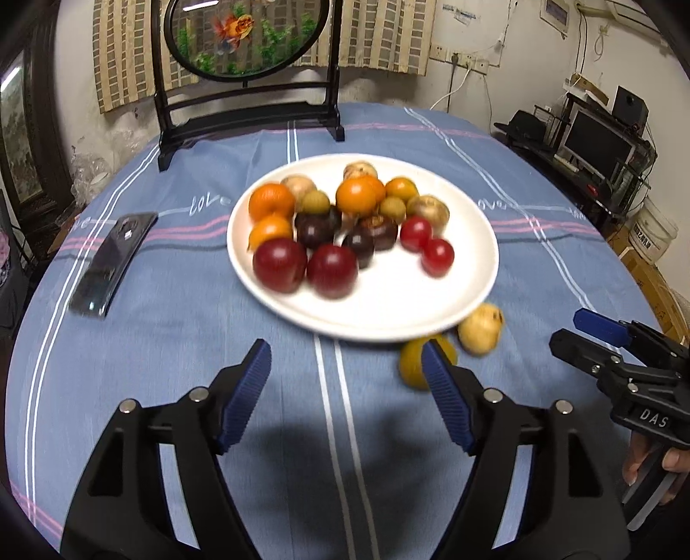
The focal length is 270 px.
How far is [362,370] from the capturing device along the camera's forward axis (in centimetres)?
17.4

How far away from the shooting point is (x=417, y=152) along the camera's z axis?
41.4cm

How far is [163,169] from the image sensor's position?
36.6 cm

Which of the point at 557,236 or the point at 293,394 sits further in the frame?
the point at 557,236

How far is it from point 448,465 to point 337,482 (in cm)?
7.1

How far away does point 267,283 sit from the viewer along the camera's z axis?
0.615 ft

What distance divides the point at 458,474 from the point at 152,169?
1.917 ft

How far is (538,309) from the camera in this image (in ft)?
0.704

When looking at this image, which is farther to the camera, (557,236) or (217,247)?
(557,236)

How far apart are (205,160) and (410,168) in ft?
1.084

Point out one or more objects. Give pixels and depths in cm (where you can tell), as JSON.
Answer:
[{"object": "round goldfish panel", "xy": [245, 38]}, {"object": "pale yellow fruit", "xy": [481, 329], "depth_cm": 16.8}, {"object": "monitor", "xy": [597, 142]}, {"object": "dark phone", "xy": [112, 265]}, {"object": "white plate", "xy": [388, 310], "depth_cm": 20.4}]

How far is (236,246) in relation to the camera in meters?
0.208

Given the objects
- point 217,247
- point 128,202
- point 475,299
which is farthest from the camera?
point 128,202

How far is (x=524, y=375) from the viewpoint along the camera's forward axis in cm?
16.9

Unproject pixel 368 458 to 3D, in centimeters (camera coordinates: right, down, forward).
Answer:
(1.4, 11.4, 13.4)

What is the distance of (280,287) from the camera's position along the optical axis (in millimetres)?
192

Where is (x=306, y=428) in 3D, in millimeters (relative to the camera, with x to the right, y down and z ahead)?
(-24, 97, 145)

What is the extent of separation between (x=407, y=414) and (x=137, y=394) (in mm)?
199
